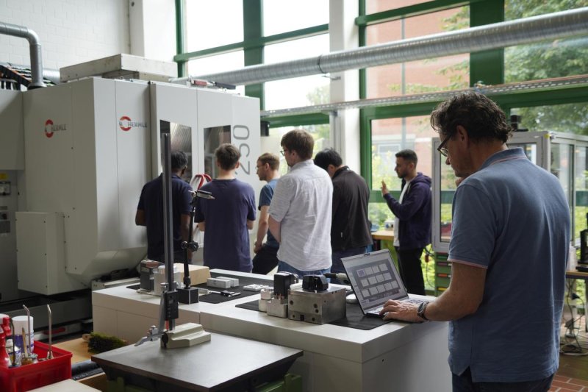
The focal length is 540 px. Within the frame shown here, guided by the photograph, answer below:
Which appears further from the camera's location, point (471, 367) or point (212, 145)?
point (212, 145)

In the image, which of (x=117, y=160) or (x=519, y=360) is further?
(x=117, y=160)

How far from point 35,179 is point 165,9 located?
4.95m

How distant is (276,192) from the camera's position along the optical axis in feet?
9.43

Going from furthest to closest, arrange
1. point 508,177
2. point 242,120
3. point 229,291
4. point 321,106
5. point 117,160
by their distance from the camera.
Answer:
point 321,106
point 242,120
point 117,160
point 229,291
point 508,177

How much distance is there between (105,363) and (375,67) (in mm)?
4829

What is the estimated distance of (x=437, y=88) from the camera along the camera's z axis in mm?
5387

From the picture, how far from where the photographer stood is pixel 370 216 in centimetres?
601

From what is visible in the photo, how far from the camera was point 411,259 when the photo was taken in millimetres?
4250

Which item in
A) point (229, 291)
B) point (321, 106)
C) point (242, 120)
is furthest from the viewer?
point (321, 106)

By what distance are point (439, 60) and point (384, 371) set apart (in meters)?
4.31

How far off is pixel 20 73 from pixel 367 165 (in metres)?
3.52

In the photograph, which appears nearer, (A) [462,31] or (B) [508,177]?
(B) [508,177]

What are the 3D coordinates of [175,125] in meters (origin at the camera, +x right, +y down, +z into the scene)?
(-0.79, -0.47, 3.60)

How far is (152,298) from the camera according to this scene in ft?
7.14

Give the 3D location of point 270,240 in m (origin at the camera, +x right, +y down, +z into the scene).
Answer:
(-0.16, 0.31, 3.81)

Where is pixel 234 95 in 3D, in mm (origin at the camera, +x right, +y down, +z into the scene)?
(-439, -748, 4043)

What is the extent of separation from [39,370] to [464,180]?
1.26 m

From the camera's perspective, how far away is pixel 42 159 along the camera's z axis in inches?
140

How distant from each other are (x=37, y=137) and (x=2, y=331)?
2.37 metres

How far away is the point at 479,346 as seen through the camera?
1425 mm

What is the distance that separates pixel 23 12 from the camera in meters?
6.45

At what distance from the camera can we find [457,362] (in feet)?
4.81
